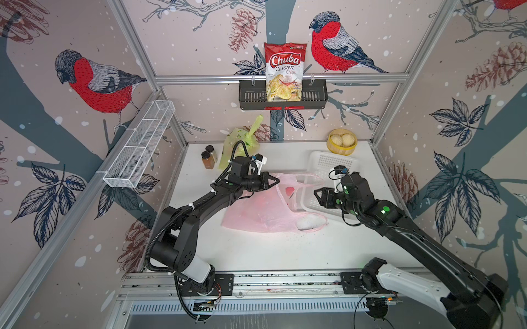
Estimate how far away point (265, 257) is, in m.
0.820
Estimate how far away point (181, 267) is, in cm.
44.8
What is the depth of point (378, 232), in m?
0.531
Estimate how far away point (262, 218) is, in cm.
84.9
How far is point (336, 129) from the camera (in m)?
1.225
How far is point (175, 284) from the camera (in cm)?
72.4
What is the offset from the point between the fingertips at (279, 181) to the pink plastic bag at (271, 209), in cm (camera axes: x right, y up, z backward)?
-3.4, -12.4, -3.4
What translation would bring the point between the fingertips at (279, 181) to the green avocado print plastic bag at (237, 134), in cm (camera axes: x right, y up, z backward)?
-20.0, 21.6, -14.5
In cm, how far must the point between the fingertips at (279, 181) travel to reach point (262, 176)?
10.9
